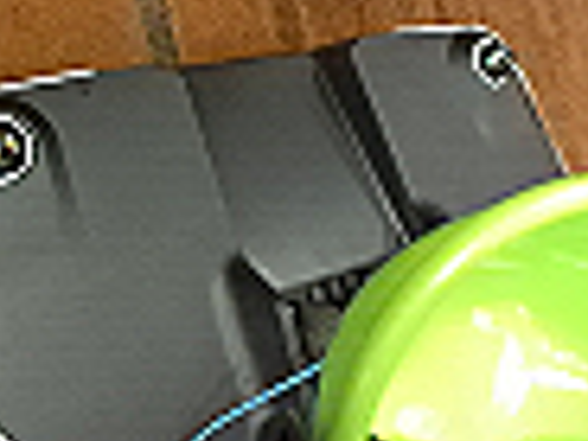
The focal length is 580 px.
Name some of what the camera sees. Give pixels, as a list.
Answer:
- lime-green bowl (546, 329)

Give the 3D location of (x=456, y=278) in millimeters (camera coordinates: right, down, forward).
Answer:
(33, 12, 127)

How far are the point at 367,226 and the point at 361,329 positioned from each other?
467mm

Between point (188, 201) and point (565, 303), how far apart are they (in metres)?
0.364

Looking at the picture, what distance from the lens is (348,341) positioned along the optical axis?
0.441ft

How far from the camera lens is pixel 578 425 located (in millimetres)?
155

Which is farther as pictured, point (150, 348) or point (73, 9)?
point (73, 9)

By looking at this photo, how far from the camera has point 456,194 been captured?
0.620 m

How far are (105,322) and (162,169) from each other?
13.4cm

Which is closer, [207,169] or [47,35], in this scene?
[207,169]

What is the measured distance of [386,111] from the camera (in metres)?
0.605

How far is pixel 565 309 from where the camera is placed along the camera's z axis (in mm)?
152

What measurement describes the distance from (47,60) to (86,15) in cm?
8.6

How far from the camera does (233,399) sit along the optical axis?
1.489ft

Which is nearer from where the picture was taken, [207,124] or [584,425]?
[584,425]

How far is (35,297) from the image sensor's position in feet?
1.354

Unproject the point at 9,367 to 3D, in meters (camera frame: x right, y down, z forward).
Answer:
(-0.203, 0.106, 0.396)

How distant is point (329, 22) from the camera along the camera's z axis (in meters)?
0.955
